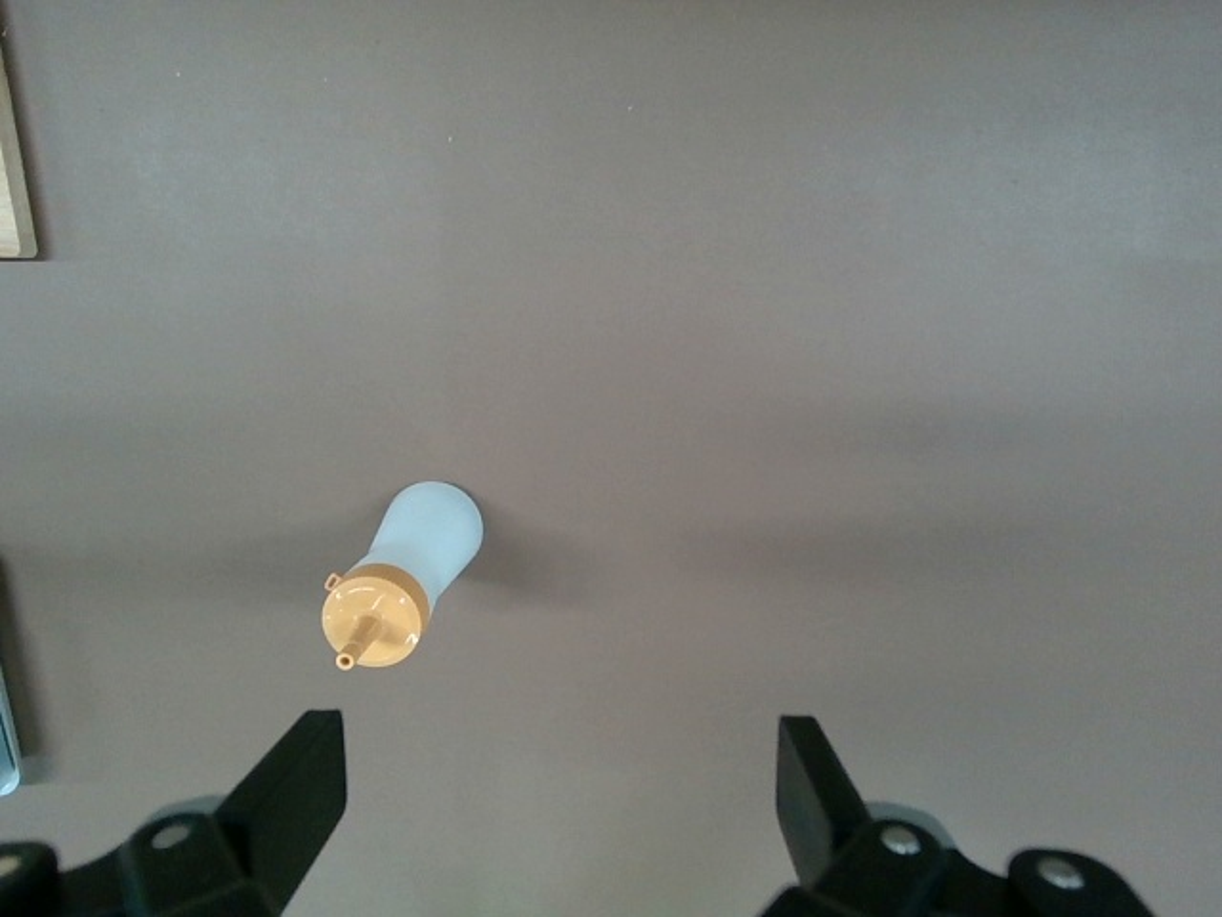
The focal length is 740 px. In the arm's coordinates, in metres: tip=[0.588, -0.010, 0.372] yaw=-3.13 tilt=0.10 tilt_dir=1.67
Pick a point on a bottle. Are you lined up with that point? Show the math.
Bottle: pixel (411, 574)
Spot straight below the gripper: (590, 432)
Error right in the image ≈ -0.097 m
Error up in the image ≈ -0.052 m
Image right, in the arm's axes = (cos(yaw), sin(yaw)) = (cos(-3.13), sin(-3.13)) = (-1.000, -0.012)
Image up, in the arm's axes = (-sin(yaw), cos(yaw)) = (0.012, -1.000)
Move = error right * image right + error up * image up = -0.097 * (-1.000, -0.012) + (-0.052) * (0.012, -1.000) = (0.096, 0.053) m
New position = tip + move = (0.588, -0.010) + (0.096, 0.053) = (0.684, 0.043) m
Length of the move = sqrt(0.096^2 + 0.053^2) = 0.110 m
Lined up (within 0.02 m)? 0.110 >= 0.02, so no
